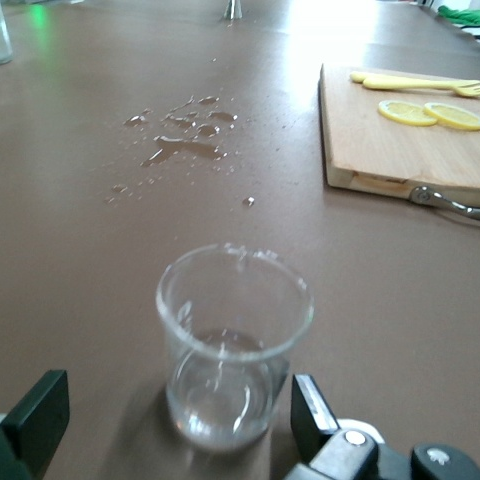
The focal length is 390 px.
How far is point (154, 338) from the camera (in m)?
0.18
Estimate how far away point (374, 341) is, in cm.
18.4
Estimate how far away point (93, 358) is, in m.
0.17
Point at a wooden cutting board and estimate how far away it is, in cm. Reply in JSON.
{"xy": [380, 155], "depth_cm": 30.5}
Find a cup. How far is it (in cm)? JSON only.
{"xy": [236, 309], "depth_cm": 19.5}
